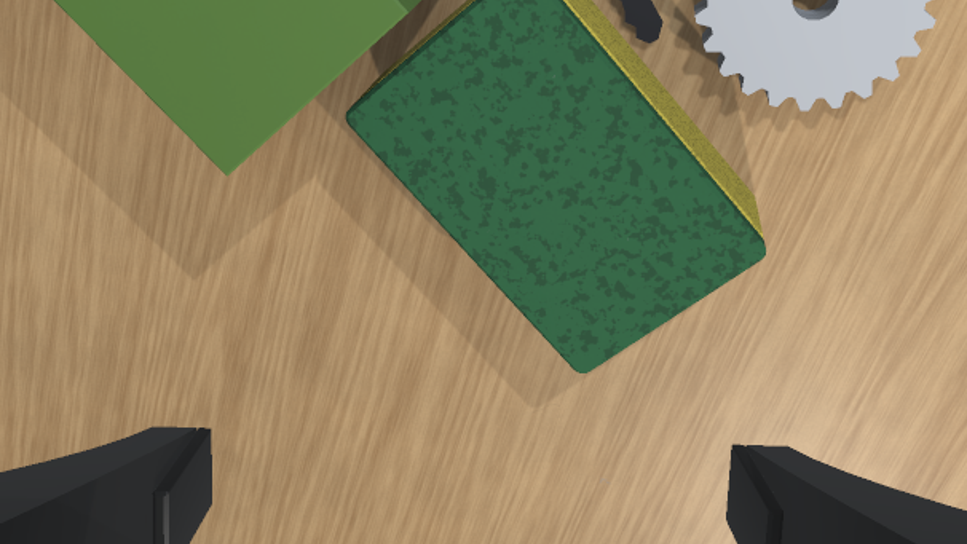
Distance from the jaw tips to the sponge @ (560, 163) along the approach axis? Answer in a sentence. Depth-wise, along the approach, the sponge @ (560, 163) lies in front of the fingers by 11.1 centimeters.
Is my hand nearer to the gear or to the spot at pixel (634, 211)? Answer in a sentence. Of the gear and the spot at pixel (634, 211), the one closer to the gripper's fingertips is the spot at pixel (634, 211).
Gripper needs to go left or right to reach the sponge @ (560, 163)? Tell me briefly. Measured against the claw, the sponge @ (560, 163) lies right.
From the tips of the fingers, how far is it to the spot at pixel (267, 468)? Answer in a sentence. The spot at pixel (267, 468) is located 21.7 centimeters from the end effector's fingertips.
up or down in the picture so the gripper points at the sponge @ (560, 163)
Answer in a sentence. To point right at the sponge @ (560, 163), the image-frame shift for the gripper is up.
